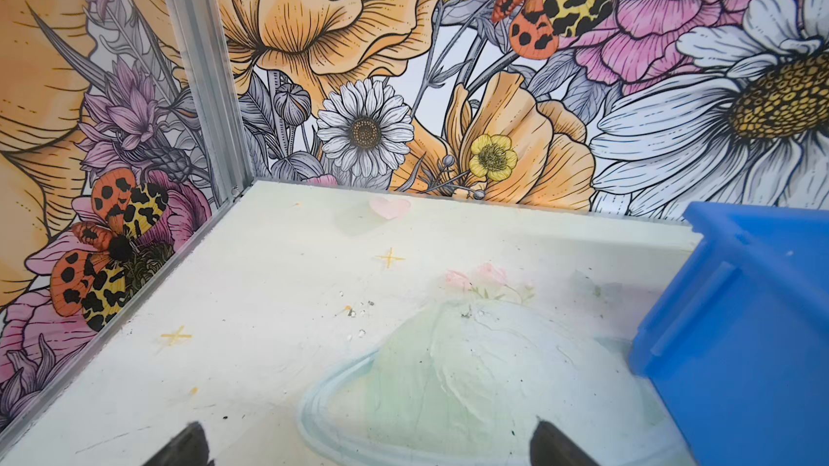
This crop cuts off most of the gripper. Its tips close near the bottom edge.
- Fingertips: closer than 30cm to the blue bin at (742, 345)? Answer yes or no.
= Yes
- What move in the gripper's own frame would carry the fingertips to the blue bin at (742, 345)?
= Right 19.3cm, down 2.7cm and forward 6.9cm
